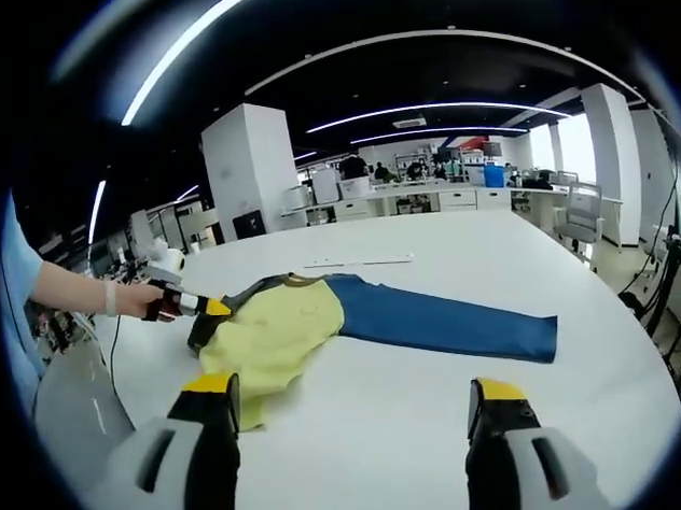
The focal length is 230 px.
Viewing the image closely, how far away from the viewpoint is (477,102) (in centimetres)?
352.8

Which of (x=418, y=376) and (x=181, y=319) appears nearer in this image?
(x=418, y=376)

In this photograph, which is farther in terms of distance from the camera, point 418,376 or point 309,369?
point 309,369

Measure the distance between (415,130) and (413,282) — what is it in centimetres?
614.9

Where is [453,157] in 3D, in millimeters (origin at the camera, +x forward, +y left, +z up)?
(4845, -2772, 2513)

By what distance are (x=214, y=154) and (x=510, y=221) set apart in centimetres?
357.3

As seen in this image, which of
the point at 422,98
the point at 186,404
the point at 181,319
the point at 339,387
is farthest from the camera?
the point at 422,98

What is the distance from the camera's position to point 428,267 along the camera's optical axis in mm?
466

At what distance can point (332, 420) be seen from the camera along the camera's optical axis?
17.9cm

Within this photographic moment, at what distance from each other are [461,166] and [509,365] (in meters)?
5.668

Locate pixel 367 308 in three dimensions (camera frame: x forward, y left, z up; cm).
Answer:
(35.8, -4.4, -8.6)

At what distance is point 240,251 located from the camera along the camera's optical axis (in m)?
1.084

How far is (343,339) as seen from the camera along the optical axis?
0.992ft

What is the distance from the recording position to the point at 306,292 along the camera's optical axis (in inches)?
17.67

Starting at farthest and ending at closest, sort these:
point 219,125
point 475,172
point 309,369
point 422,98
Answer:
point 422,98 → point 219,125 → point 475,172 → point 309,369

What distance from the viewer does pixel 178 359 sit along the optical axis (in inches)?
12.14

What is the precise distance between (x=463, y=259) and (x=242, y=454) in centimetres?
52.7

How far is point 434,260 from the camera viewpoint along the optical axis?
490 millimetres

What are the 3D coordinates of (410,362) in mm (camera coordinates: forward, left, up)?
(227, -78, -120)

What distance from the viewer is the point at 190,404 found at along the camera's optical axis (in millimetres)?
61

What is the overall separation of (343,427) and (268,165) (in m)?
3.228

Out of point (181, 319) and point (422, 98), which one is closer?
point (181, 319)

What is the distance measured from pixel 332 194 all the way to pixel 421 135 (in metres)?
4.381
